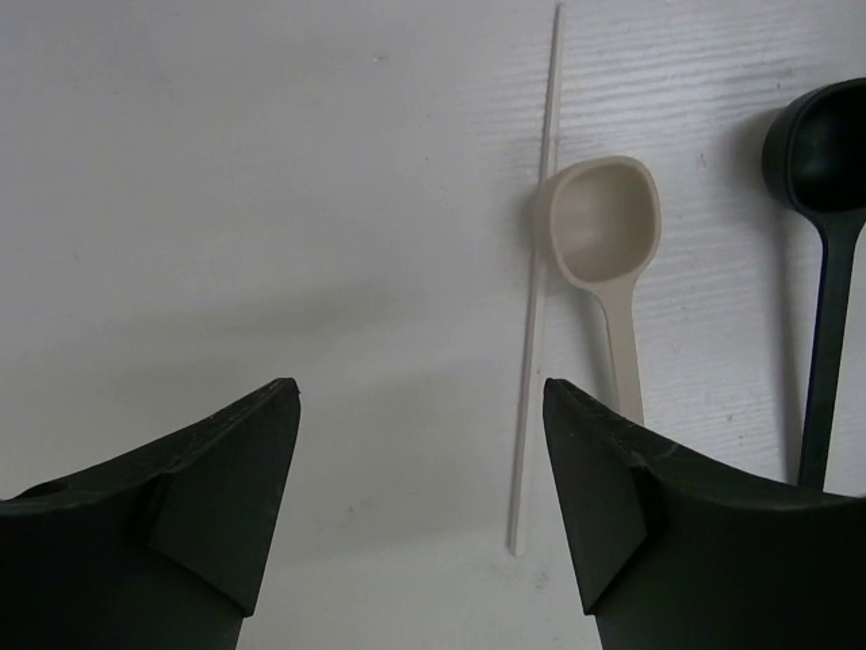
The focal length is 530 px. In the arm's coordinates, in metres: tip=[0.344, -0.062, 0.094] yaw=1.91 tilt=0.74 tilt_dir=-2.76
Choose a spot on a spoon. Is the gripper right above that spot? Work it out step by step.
Spoon: at (813, 163)
Spot straight below the gripper: (431, 343)
Offset right in the picture ≈ 0.144 m
Offset up in the picture ≈ 0.070 m
Picture right, in the arm's axes = (cos(yaw), sin(yaw)) = (cos(1.91), sin(1.91)) = (-0.333, 0.943)
Picture up, in the arm's axes = (-sin(yaw), cos(yaw)) = (-0.943, -0.333)
Move = offset right × picture right + offset up × picture up = 0.144 × (-0.333, 0.943) + 0.070 × (-0.943, -0.333) = (-0.114, 0.112) m
Goal = tip + move = (0.344, -0.062) + (-0.114, 0.112) = (0.230, 0.050) m
Length of the move = √((-0.114)² + 0.112²) = 0.160 m
Lined up (within 0.02 m)? 0.160 ≥ 0.02, so no
